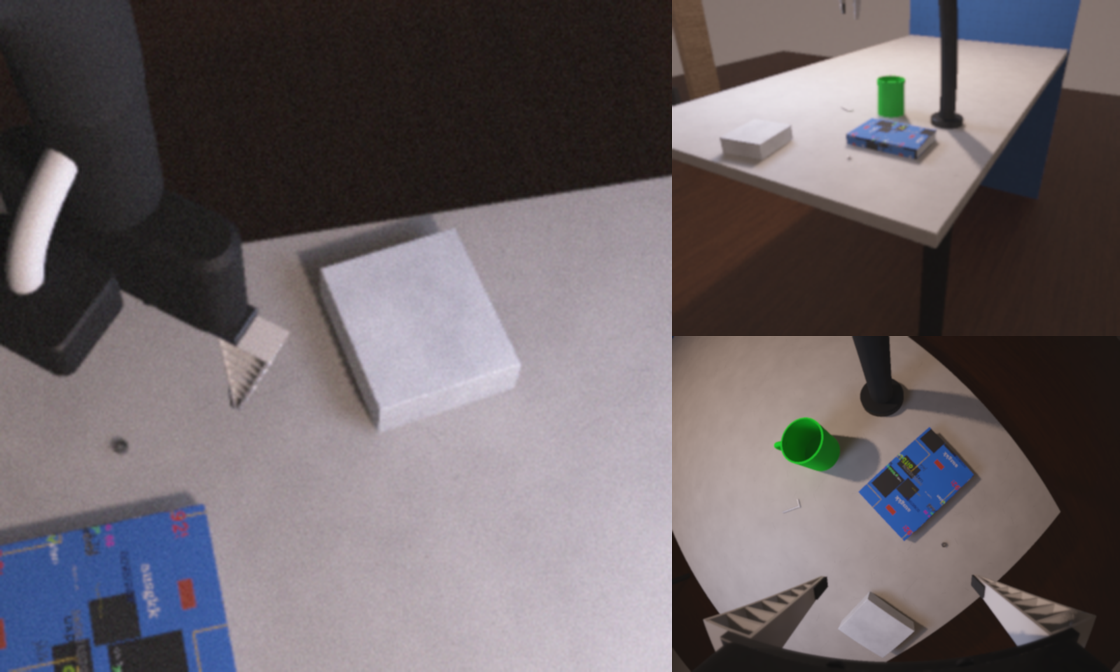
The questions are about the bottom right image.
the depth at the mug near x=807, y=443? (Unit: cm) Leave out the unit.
40.3
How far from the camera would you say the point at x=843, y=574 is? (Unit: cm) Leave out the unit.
41.7
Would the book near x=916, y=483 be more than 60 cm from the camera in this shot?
nope
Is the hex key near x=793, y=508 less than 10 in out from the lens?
nope
